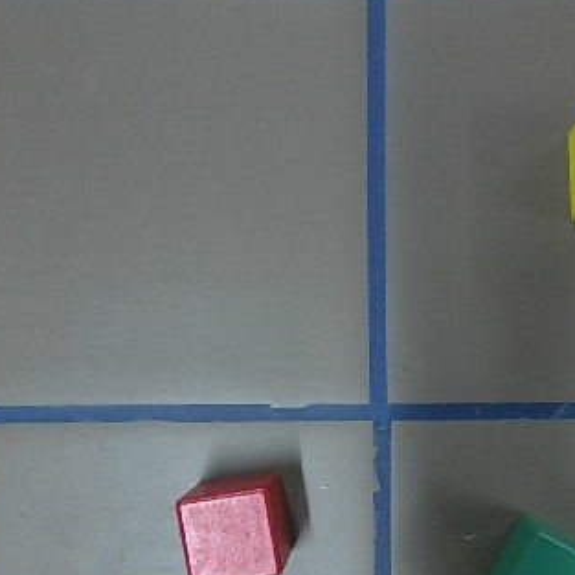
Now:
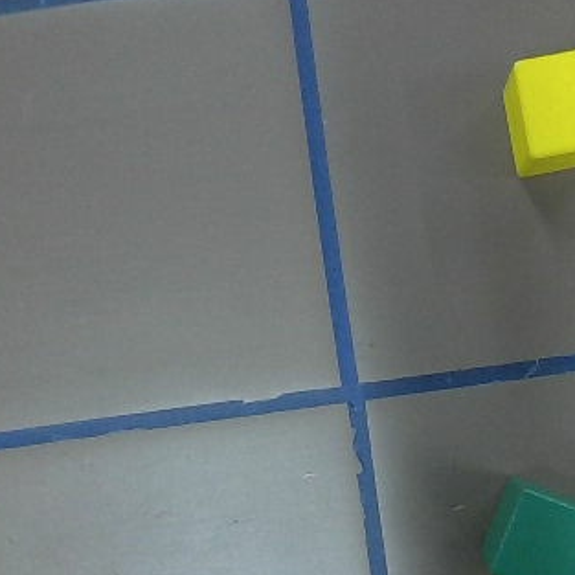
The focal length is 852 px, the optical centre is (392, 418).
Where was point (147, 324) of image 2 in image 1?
[185, 317]
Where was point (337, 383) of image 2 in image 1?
[365, 400]
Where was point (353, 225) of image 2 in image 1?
[402, 246]
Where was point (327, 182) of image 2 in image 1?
[382, 200]
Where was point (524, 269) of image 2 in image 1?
[565, 311]
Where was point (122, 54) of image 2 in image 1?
[193, 43]
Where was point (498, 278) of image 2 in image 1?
[539, 317]
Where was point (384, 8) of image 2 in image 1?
[462, 33]
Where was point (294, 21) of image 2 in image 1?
[371, 33]
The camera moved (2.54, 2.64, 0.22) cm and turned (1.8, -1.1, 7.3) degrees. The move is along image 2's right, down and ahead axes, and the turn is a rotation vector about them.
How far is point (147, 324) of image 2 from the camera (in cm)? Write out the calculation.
In image 1: (185, 317)
Lens distortion: small
Corrected for the turn = (185, 317) rotated by (-1.8, 1.1, -7.3) degrees = (193, 370)
Parallax in x = 193 - 147 = 46 px
Pixels from centre = 193 - 392 = -199 px
Depth = (focal length * move right - pixels from centre * move ahead) / parallax = (852 * 2.54 - (-199) * 0.22) / 46 = (2164.08 - (-43.78)) / 46 = 2207.86 / 46 = 48.0 cm
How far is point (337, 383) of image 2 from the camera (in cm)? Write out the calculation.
In image 1: (365, 400)
Lens distortion: small
Corrected for the turn = (365, 400) rotated by (-1.8, 1.1, -7.3) degrees = (381, 429)
Parallax in y = 429 - 383 = 46 px
Pixels from centre = 429 - 418 = 11 px
Depth = (focal length * move down - pixels from centre * move ahead) / parallax = (852 * 2.64 - 11 * 0.22) / 46 = (2249.28 - 2.42) / 46 = 2246.86 / 46 = 48.8 cm
